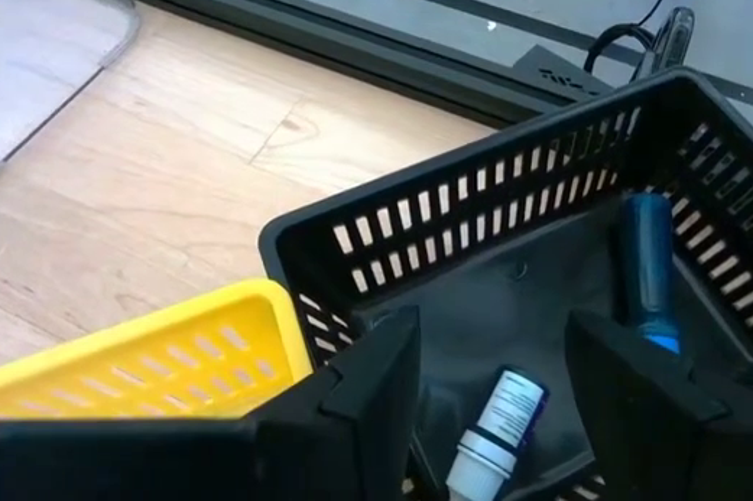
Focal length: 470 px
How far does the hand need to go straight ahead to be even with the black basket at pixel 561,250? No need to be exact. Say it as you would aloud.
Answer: Eight centimetres.
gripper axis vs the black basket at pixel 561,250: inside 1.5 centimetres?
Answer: No.
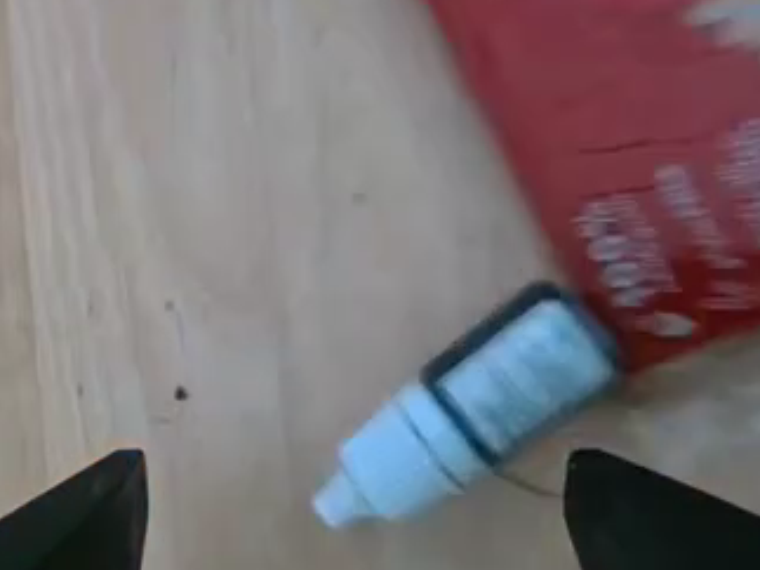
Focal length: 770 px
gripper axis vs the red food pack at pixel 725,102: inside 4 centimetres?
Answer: No.
